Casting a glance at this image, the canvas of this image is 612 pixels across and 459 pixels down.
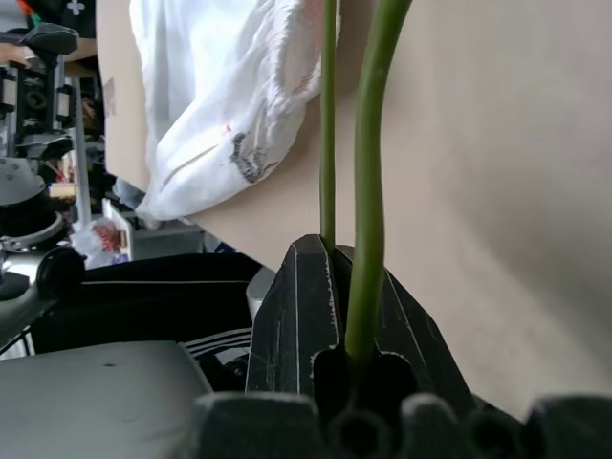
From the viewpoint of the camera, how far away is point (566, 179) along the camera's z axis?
99 mm

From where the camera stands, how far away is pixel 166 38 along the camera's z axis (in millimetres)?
320

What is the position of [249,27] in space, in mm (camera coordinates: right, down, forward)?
(-26, -99, 186)

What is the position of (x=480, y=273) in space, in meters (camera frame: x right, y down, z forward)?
(0.058, 0.014, 0.122)

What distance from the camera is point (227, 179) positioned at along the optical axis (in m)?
0.241

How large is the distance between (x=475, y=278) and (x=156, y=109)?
0.327 metres

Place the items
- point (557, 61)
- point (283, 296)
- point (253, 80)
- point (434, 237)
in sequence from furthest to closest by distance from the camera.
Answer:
point (253, 80)
point (434, 237)
point (557, 61)
point (283, 296)

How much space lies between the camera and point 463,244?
0.125 m

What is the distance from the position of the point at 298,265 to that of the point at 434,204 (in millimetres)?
77

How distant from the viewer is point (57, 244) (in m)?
0.450

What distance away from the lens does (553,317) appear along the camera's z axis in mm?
106

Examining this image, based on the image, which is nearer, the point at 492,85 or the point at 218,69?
the point at 492,85

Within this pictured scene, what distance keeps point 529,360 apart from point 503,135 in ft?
0.222

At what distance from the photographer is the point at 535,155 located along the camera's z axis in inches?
4.13

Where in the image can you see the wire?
(368, 191)

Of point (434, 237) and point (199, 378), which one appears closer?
point (434, 237)

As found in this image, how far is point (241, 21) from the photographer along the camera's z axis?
0.648 ft

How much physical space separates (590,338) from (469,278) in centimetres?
3.5
